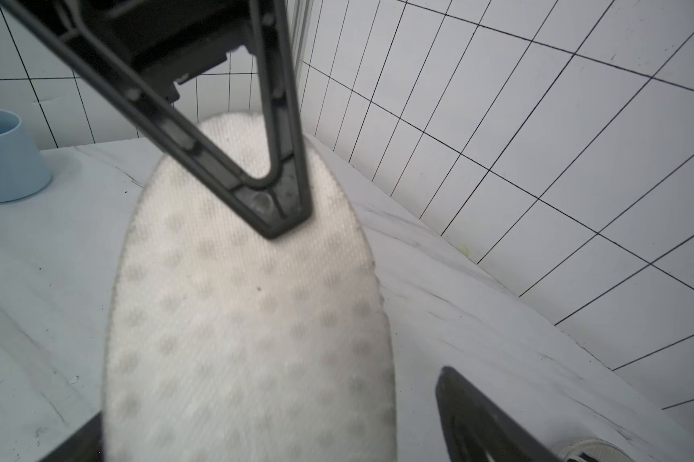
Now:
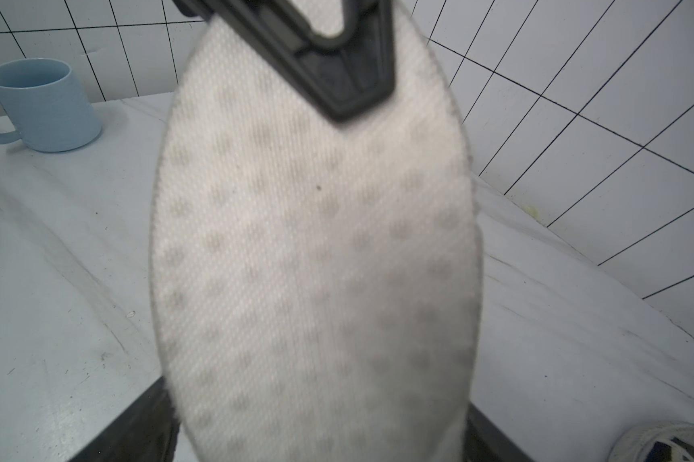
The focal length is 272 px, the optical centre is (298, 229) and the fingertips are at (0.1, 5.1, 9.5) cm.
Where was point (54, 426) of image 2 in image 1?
out of view
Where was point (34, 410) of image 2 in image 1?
out of view
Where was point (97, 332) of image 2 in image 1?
[33, 404]
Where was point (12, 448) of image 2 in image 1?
out of view
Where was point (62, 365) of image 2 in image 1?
out of view
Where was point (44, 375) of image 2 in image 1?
out of view
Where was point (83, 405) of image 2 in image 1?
out of view
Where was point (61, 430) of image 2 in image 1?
out of view
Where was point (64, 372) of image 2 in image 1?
out of view
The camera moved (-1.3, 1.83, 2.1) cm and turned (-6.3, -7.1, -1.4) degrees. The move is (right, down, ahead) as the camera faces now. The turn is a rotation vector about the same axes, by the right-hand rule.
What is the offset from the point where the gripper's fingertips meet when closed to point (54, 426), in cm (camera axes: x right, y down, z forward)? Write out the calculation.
In image 1: out of view, so can't triangulate
Depth ≈ 20.8 cm
Right of the camera ≈ -18.8 cm
Down from the camera ≈ 14.2 cm
From the fingertips = (right, down, depth) - fingertips = (-18.8, 14.2, 20.8) - (0.1, 5.1, 9.5) = (-18.9, 9.1, 11.3) cm
Is that point where the fingertips would close? no
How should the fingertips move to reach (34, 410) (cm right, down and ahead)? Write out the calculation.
In image 1: out of view, so can't triangulate
Depth ≈ 21.3 cm
Right of the camera ≈ -20.8 cm
Down from the camera ≈ 13.3 cm
From the fingertips = (right, down, depth) - fingertips = (-20.8, 13.3, 21.3) - (0.1, 5.1, 9.5) = (-20.9, 8.2, 11.8) cm
Is that point where the fingertips would close? no
